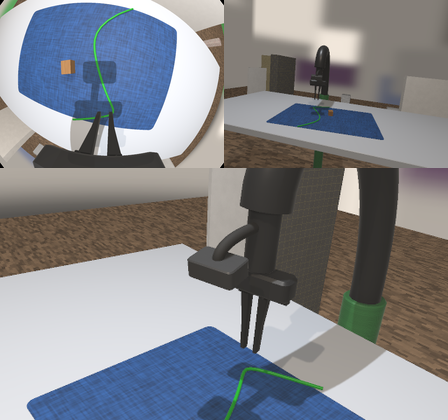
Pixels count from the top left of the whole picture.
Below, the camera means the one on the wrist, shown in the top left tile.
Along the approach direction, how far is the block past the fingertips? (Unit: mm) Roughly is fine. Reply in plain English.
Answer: The block: 37 mm.
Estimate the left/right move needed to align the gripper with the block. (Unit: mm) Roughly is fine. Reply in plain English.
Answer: Maybe 83 mm to the left.
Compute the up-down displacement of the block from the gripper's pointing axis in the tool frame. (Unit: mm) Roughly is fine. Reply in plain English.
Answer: That's 86 mm up, gripper frame.
